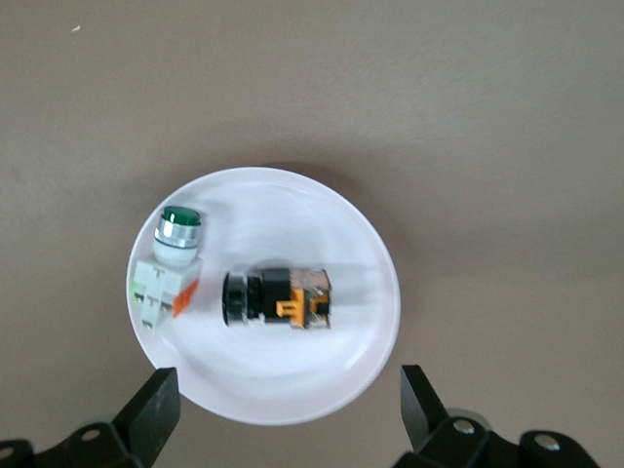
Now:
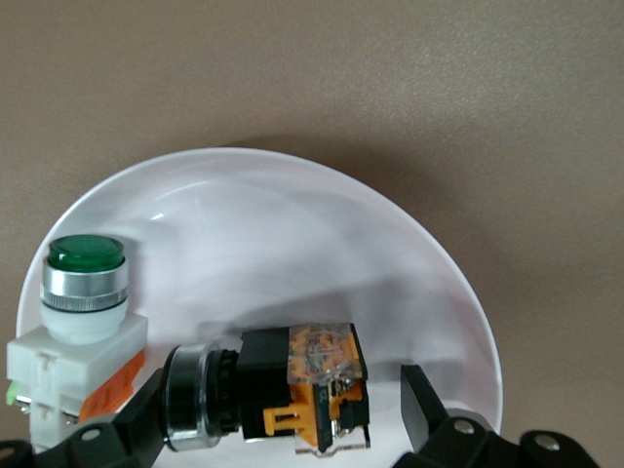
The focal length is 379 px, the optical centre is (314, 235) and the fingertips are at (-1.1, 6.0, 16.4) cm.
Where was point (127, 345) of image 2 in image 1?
[193, 273]
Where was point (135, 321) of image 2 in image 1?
[197, 260]
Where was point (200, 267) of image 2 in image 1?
[240, 231]
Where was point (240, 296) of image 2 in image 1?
[261, 250]
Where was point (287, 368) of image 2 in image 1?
[289, 283]
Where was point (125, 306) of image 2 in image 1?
[196, 249]
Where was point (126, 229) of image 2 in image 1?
[199, 206]
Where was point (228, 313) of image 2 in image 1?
[253, 259]
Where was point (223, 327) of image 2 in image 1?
[249, 267]
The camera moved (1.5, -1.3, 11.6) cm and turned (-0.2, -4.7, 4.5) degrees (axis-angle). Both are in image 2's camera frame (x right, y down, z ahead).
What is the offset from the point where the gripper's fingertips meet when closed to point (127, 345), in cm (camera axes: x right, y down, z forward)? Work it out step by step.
Match in image 1: (193, 273)
Lens distortion: small
Corrected for the turn = (193, 273) rotated by (0.2, 4.7, -4.5) degrees = (230, 279)
Shift in x = 230 - 127 = 103 px
Pixels from centre = 230 - 314 = -84 px
Depth = (focal length * move right - pixels from centre * move ahead) / shift = (379 * 1.5 - (-84) * 11.6) / 103 = (568.5 - (-974.4)) / 103 = 1542.9 / 103 = 15.0 cm
Right of the camera = (x - centre x) * depth / focal length = (127 - 314) * 15.0 / 379 = -7.4 cm
Down from the camera = (y - centre y) * depth / focal length = (345 - 235) * 15.0 / 379 = 4.4 cm
Offset = (right, down, depth) - fingertips = (-7.4, 4.4, 15.0) - (-1.1, 6.0, 16.4) = (-6.3, -1.6, -1.4) cm
Between the fingers? no
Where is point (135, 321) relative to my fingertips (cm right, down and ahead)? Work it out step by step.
Match in image 1: (197, 260)
Lens distortion: small
Corrected for the turn = (197, 260) rotated by (0.2, 4.7, -4.5) degrees = (232, 266)
Shift in x = 232 - 135 = 97 px
Pixels from centre = 232 - 314 = -82 px
Depth = (focal length * move right - pixels from centre * move ahead) / shift = (379 * 1.5 - (-82) * 11.6) / 97 = (568.5 - (-951.2)) / 97 = 1519.7 / 97 = 15.7 cm
Right of the camera = (x - centre x) * depth / focal length = (135 - 314) * 15.7 / 379 = -7.4 cm
Down from the camera = (y - centre y) * depth / focal length = (321 - 235) * 15.7 / 379 = 3.6 cm
Offset = (right, down, depth) - fingertips = (-7.4, 3.6, 15.7) - (-1.1, 6.0, 16.4) = (-6.3, -2.4, -0.7) cm
Between the fingers? no
